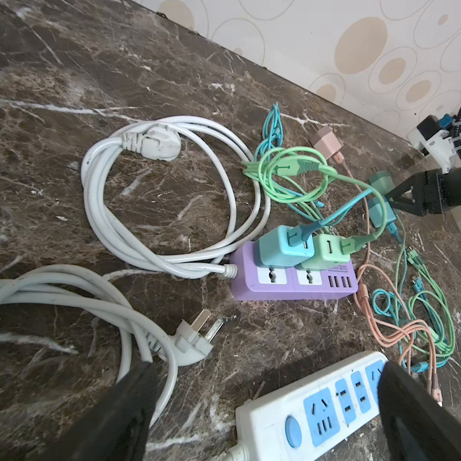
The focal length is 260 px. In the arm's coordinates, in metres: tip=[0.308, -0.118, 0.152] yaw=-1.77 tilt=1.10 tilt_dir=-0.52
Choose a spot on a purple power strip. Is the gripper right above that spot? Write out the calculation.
Purple power strip: at (258, 284)
Going straight down, the gripper lands at: (173, 389)
Error right in the image ≈ 0.062 m
Error up in the image ≈ 0.081 m
Image right, in the arm's axes = (cos(yaw), sin(yaw)) = (cos(-1.77), sin(-1.77)) = (-0.198, -0.980)
Image up, in the arm's axes = (-sin(yaw), cos(yaw)) = (0.980, -0.198)
Move = error right × image right + error up × image up = 0.062 × (-0.198, -0.980) + 0.081 × (0.980, -0.198) = (0.067, -0.077) m
New position = tip + move = (0.308, -0.118) + (0.067, -0.077) = (0.375, -0.195) m
Length of the move = √(0.067² + (-0.077)²) = 0.102 m
Lined up (within 0.02 m)? 0.102 ≥ 0.02, so no
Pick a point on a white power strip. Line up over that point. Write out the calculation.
White power strip: at (291, 425)
Going straight down, the gripper lands at: (173, 389)
Error right in the image ≈ 0.096 m
Error up in the image ≈ -0.024 m
Image right, in the arm's axes = (cos(yaw), sin(yaw)) = (cos(-1.77), sin(-1.77)) = (-0.198, -0.980)
Image up, in the arm's axes = (-sin(yaw), cos(yaw)) = (0.980, -0.198)
Move = error right × image right + error up × image up = 0.096 × (-0.198, -0.980) + (-0.024) × (0.980, -0.198) = (-0.043, -0.089) m
New position = tip + move = (0.308, -0.118) + (-0.043, -0.089) = (0.265, -0.207) m
Length of the move = √((-0.043)² + (-0.089)²) = 0.099 m
Lined up to begin with (within 0.02 m)? 0.099 ≥ 0.02, so no
